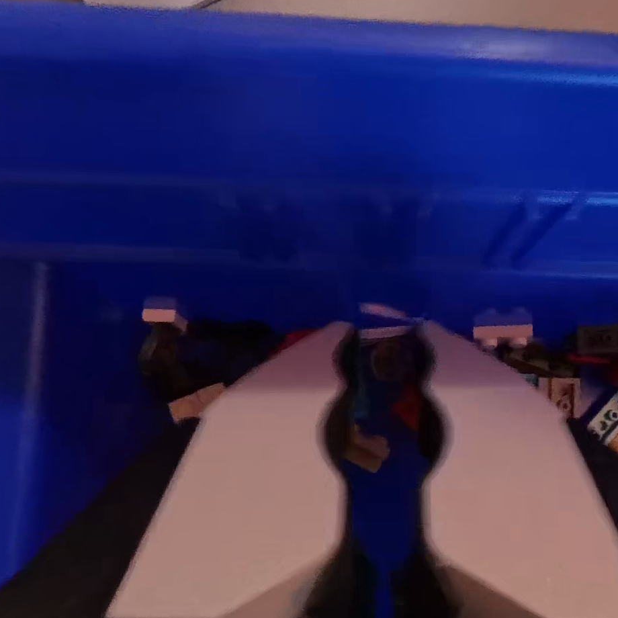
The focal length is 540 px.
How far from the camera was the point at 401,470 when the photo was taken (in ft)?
0.474

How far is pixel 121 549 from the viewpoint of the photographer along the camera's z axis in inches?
2.89

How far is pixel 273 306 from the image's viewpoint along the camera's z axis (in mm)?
130

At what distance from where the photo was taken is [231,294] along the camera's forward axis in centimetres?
12.5

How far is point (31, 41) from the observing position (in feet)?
0.213

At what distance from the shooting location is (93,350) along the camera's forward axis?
0.125 m

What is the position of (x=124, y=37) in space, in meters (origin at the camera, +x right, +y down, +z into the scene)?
(-0.018, -0.028, 0.064)

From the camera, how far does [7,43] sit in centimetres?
6.5

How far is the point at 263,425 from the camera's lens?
3.70 inches

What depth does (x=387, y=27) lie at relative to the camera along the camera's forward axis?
2.43 inches
